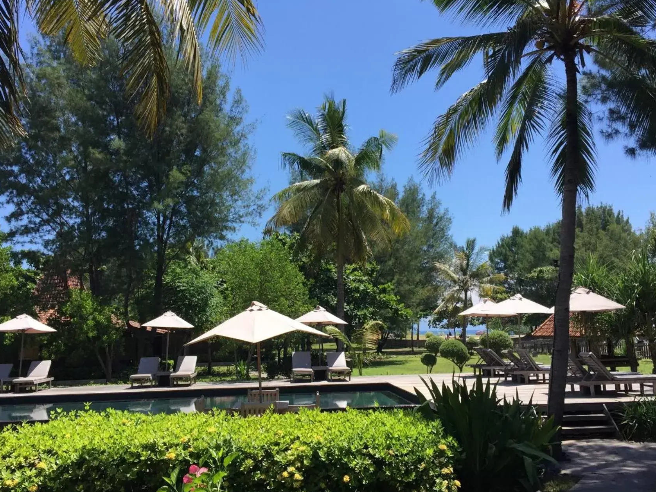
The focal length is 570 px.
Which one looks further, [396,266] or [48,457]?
[396,266]

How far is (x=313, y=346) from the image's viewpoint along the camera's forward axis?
1597 inches

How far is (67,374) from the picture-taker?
24009 millimetres

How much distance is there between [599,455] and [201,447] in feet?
19.5

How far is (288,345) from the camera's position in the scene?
927 inches

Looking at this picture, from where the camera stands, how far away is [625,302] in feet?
57.0

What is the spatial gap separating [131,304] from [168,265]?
3.82 m

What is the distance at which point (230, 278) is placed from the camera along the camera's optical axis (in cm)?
2195

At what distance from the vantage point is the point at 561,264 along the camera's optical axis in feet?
28.2

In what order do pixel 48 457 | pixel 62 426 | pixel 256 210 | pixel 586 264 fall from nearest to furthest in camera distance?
pixel 48 457
pixel 62 426
pixel 586 264
pixel 256 210

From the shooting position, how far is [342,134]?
2333 cm

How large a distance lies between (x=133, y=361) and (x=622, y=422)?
72.8 ft

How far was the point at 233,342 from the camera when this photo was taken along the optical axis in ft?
70.8

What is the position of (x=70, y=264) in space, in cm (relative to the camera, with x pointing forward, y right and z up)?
(2309, -1058, -74)

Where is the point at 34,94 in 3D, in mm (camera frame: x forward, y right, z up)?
(21914, -11547, 5943)

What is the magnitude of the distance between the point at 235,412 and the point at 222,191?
49.9 ft

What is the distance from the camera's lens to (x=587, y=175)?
32.9ft

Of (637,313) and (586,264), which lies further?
(586,264)

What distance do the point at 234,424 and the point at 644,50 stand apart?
25.6ft

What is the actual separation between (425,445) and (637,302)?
14883mm

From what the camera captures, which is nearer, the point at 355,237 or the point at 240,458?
the point at 240,458

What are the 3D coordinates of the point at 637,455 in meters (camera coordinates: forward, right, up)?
(7.97, 4.28, -2.90)

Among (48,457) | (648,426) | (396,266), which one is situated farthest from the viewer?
(396,266)
